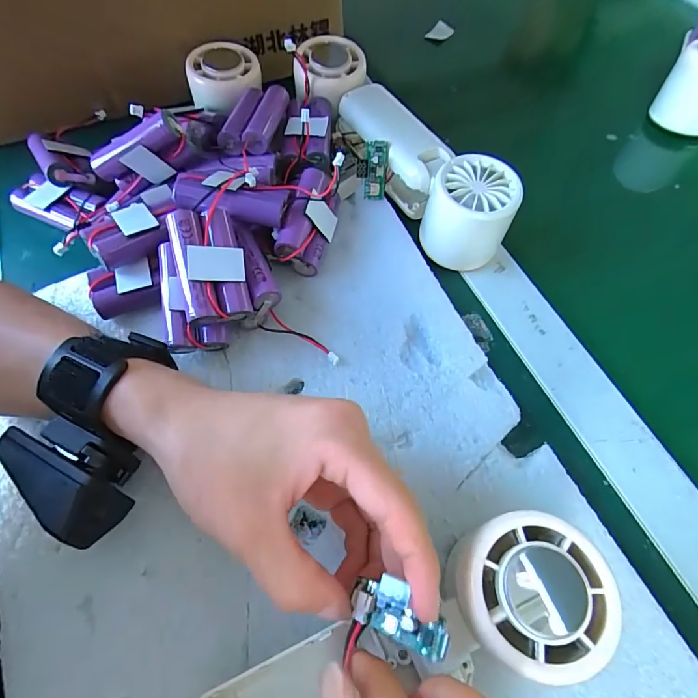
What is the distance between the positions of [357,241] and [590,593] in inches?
9.24

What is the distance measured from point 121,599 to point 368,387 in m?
0.16

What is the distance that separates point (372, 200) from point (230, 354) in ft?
0.50

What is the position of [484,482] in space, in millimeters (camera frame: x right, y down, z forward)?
(72, 71, 228)

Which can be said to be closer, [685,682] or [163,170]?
[685,682]

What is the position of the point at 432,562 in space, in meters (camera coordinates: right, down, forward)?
(0.029, 0.075, 0.151)

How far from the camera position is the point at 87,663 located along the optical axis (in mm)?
192

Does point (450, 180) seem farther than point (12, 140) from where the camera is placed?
No

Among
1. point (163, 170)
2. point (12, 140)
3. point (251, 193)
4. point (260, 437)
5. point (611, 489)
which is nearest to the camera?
point (260, 437)

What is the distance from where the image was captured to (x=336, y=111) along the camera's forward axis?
340 millimetres

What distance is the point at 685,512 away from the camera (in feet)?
0.75

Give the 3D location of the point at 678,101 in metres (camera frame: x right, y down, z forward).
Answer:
(0.281, -0.211, 0.367)

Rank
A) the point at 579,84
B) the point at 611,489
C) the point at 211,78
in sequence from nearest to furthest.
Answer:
the point at 611,489, the point at 211,78, the point at 579,84

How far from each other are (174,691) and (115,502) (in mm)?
85

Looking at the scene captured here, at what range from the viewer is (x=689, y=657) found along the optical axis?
0.19m

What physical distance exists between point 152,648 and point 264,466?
11.5 cm

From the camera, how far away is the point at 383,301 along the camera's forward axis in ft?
0.92

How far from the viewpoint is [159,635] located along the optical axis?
0.650 feet

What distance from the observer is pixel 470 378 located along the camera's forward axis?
257 millimetres

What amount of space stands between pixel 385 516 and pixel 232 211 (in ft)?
0.64

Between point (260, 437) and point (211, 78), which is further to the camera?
point (211, 78)

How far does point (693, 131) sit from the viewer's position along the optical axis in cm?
37.6

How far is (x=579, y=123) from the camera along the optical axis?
1.64 meters
